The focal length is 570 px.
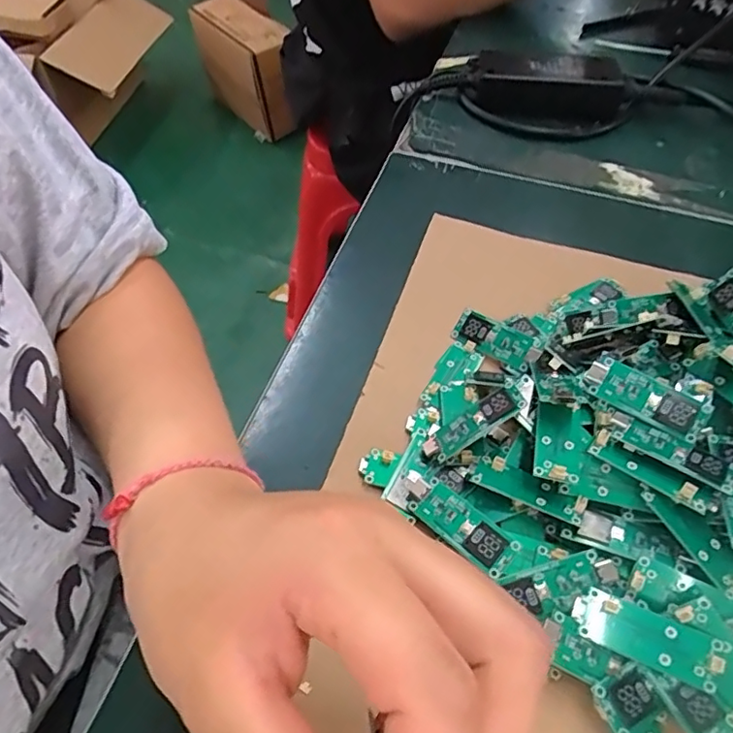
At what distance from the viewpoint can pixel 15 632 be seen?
0.620 feet

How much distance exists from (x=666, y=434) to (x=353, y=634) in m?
0.186

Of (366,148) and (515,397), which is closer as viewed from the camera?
(515,397)

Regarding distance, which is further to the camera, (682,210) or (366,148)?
(366,148)

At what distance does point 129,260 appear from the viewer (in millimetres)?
285

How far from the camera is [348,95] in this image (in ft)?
2.543

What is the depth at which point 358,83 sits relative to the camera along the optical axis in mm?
744

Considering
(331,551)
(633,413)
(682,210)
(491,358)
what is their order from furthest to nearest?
1. (682,210)
2. (491,358)
3. (633,413)
4. (331,551)

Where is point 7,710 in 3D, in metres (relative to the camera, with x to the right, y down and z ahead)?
(-0.119, 0.114, 0.189)

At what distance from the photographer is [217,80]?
1.622 metres

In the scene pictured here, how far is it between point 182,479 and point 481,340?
0.187 m

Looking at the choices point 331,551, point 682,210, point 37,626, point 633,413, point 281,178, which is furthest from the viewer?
point 281,178

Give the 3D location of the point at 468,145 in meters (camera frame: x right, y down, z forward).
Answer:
(0.079, -0.171, 0.443)

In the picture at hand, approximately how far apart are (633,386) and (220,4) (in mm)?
1657

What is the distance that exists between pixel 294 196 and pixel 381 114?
0.920 metres

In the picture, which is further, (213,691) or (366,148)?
(366,148)

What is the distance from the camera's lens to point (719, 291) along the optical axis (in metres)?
0.290

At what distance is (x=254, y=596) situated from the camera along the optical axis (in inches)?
4.93

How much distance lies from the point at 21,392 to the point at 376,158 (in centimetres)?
69.2

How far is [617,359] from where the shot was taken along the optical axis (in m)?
0.259

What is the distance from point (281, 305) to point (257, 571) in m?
1.168

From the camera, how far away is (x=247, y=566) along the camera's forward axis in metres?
0.131

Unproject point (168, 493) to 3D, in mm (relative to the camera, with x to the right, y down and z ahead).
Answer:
(-63, 40, 181)
